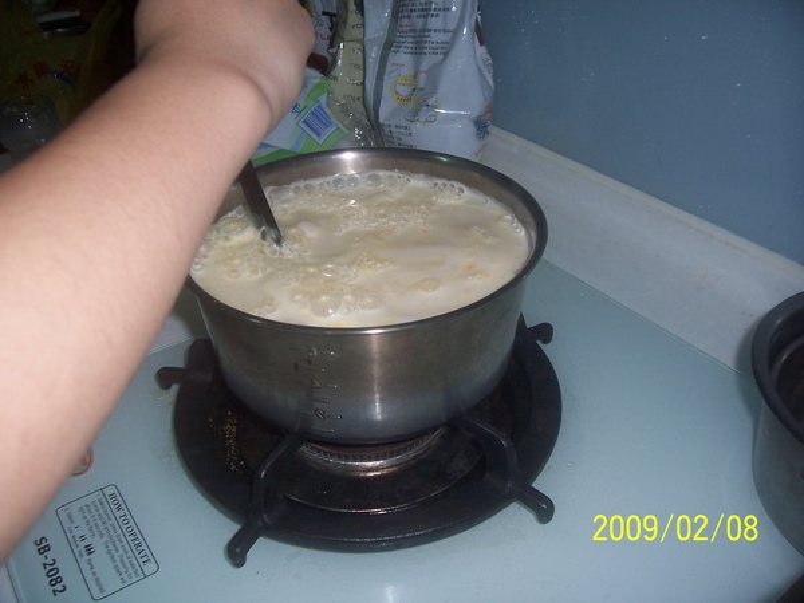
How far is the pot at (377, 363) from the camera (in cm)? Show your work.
Edges: (187, 287), (524, 287)
Actual size ~ 20.5 cm
Apparent size = 524 - 187 = 337 px
Focal length ~ 790 px
Distance = focal length * actual size / apparent size = 790 * 20.5 / 337 = 48.1 cm
